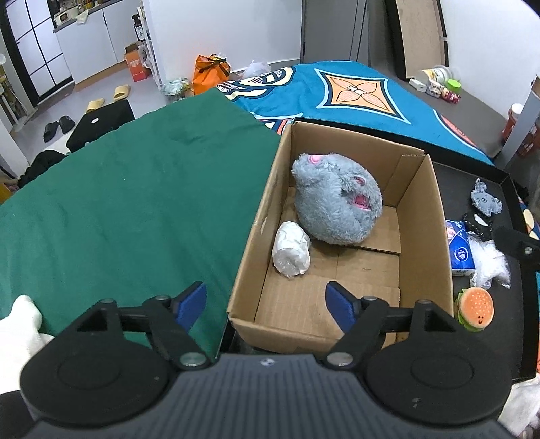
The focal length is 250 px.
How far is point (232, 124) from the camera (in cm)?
39.6
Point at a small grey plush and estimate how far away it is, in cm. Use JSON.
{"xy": [338, 202], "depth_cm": 20.6}
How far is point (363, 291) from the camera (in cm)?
22.0
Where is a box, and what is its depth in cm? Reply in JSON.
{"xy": [139, 72], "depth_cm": 142.7}
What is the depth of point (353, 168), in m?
0.21
